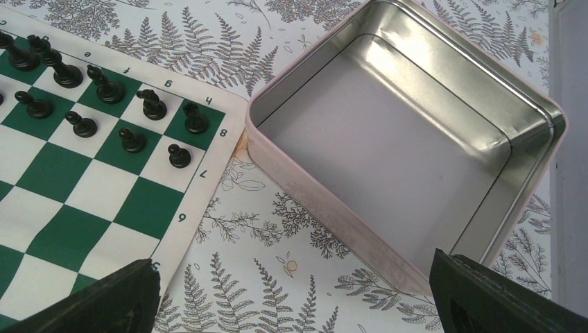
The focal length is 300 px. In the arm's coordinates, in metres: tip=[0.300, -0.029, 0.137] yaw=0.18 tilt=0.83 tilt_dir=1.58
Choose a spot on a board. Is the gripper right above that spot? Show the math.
Board: at (102, 208)
Spot straight below the gripper: (272, 281)
Error right in the image ≈ -0.123 m
Error up in the image ≈ 0.048 m
Image right, in the arm's axes = (cos(yaw), sin(yaw)) = (cos(0.18), sin(0.18)) = (0.984, 0.179)
Image up, in the arm's axes = (-sin(yaw), cos(yaw)) = (-0.179, 0.984)
Move = error right × image right + error up × image up = -0.123 × (0.984, 0.179) + 0.048 × (-0.179, 0.984) = (-0.130, 0.025) m
Target = tip + move = (0.300, -0.029) + (-0.130, 0.025) = (0.170, -0.004) m
Distance to move = √((-0.130)² + 0.025²) = 0.132 m
Lined up (within 0.02 m)? 0.132 ≥ 0.02, so no
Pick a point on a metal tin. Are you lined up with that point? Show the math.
Metal tin: at (403, 134)
Spot straight below the gripper: (272, 281)
Error right in the image ≈ 0.113 m
Error up in the image ≈ 0.123 m
Image right, in the arm's axes = (cos(yaw), sin(yaw)) = (cos(0.18), sin(0.18)) = (0.984, 0.179)
Image up, in the arm's axes = (-sin(yaw), cos(yaw)) = (-0.179, 0.984)
Move = error right × image right + error up × image up = 0.113 × (0.984, 0.179) + 0.123 × (-0.179, 0.984) = (0.089, 0.141) m
Target = tip + move = (0.300, -0.029) + (0.089, 0.141) = (0.389, 0.112) m
Distance to move = √(0.089² + 0.141²) = 0.167 m
Lined up (within 0.02 m)? 0.167 ≥ 0.02, so no
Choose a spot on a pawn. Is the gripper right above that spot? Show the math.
Pawn: at (84, 125)
Spot straight below the gripper: (272, 281)
Error right in the image ≈ -0.146 m
Error up in the image ≈ 0.109 m
Image right, in the arm's axes = (cos(yaw), sin(yaw)) = (cos(0.18), sin(0.18)) = (0.984, 0.179)
Image up, in the arm's axes = (-sin(yaw), cos(yaw)) = (-0.179, 0.984)
Move = error right × image right + error up × image up = -0.146 × (0.984, 0.179) + 0.109 × (-0.179, 0.984) = (-0.163, 0.081) m
Target = tip + move = (0.300, -0.029) + (-0.163, 0.081) = (0.137, 0.052) m
Distance to move = √((-0.163)² + 0.081²) = 0.182 m
Lined up (within 0.02 m)? 0.182 ≥ 0.02, so no
